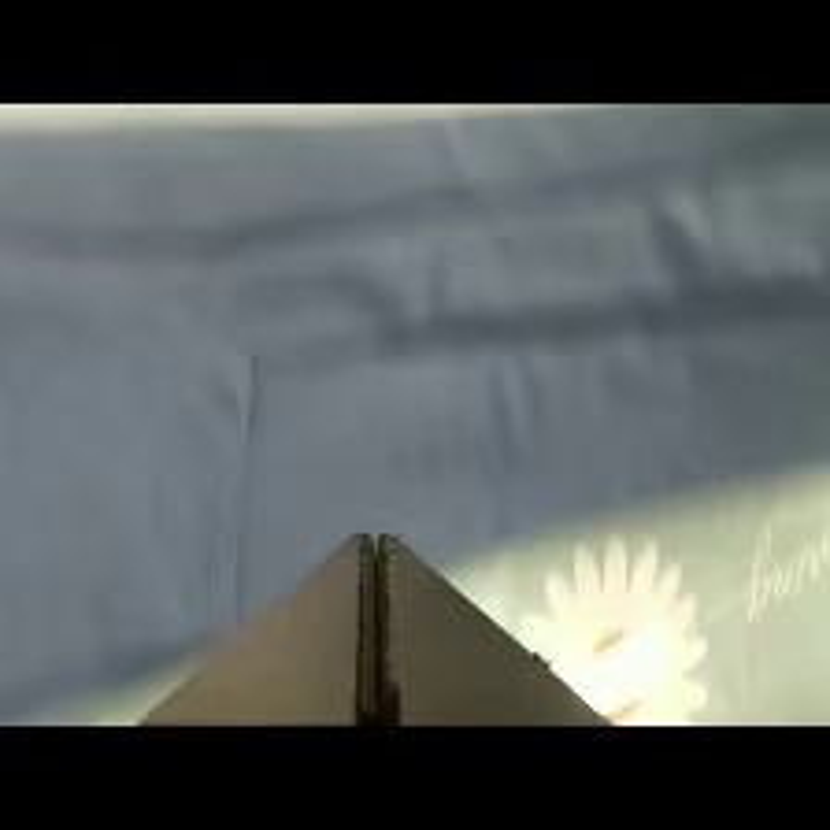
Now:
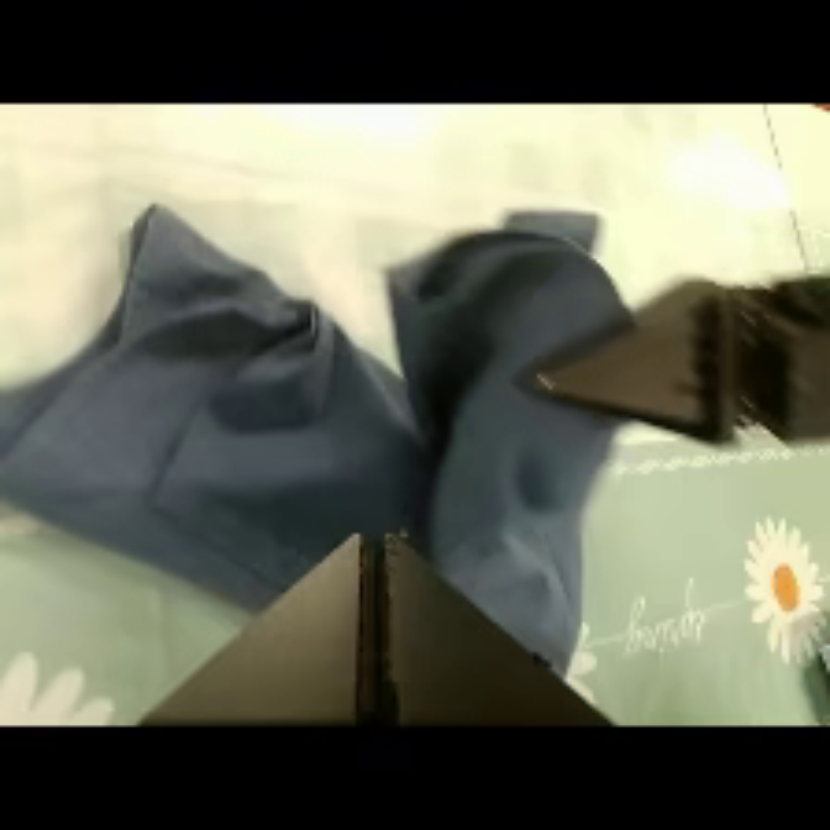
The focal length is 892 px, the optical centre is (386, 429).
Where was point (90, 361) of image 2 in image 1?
out of view
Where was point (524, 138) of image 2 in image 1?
out of view
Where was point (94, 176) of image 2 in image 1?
out of view
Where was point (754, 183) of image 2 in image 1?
out of view
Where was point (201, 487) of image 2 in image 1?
[60, 604]
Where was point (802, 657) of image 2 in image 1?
out of view
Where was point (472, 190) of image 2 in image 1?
out of view
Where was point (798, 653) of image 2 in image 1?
out of view
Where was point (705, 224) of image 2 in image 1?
out of view
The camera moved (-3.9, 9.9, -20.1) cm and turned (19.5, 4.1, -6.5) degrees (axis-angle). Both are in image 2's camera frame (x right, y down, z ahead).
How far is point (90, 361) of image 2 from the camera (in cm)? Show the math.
In image 1: out of view, so can't triangulate
Depth ≈ 41.6 cm
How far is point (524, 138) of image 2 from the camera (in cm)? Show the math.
In image 1: out of view, so can't triangulate
Depth ≈ 66.0 cm
